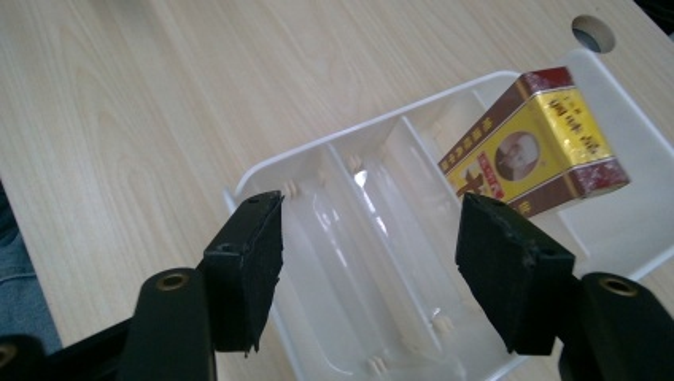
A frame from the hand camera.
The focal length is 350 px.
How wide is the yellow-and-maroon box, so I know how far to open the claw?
2.3 inches
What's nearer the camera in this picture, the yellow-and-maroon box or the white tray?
the yellow-and-maroon box
